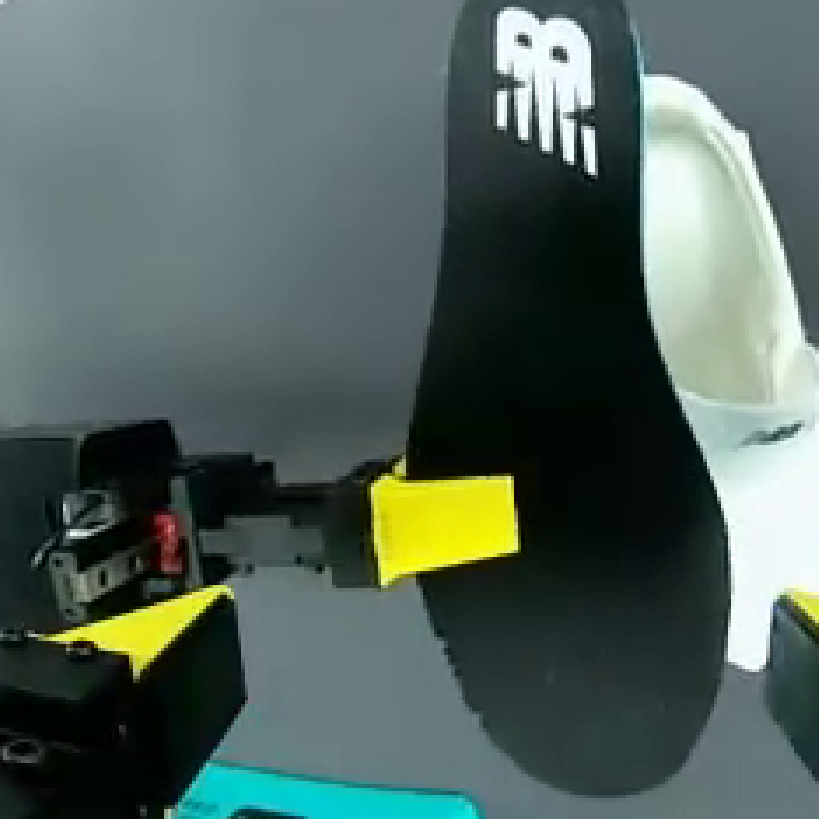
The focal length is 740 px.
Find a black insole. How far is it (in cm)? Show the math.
Pixel: (579, 638)
Opposite edges: (415, 411), (663, 366)
Apparent span = sqrt((663 - 415)^2 + (411 - 366)^2) = 252 px
Actual span: about 7.0 cm
Distance = focal length * actual span / apparent span = 740 * 7.0 / 252 = 20.6 cm
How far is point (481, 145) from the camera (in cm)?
21.3
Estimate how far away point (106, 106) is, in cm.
49.9
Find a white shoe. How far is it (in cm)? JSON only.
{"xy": [743, 358], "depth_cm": 31.3}
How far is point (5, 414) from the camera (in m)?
0.524
